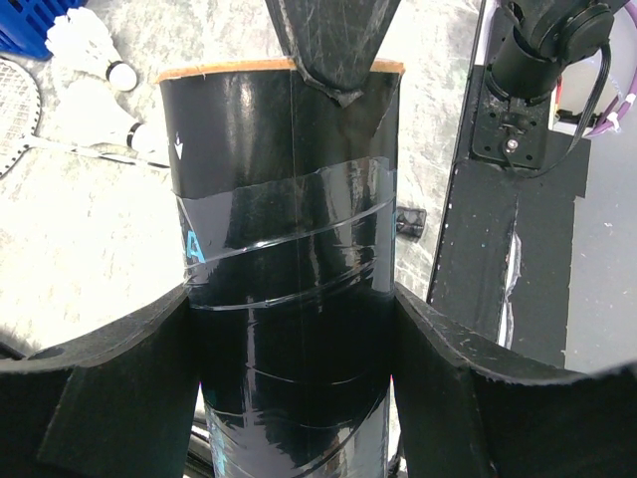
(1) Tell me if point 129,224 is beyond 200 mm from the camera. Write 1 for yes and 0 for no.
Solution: 1
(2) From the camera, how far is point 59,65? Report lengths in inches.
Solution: 17.6
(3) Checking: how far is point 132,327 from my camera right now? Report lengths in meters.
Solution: 0.091
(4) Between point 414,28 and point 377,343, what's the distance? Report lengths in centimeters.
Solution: 45.6
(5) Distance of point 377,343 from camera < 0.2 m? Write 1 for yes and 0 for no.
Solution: 1
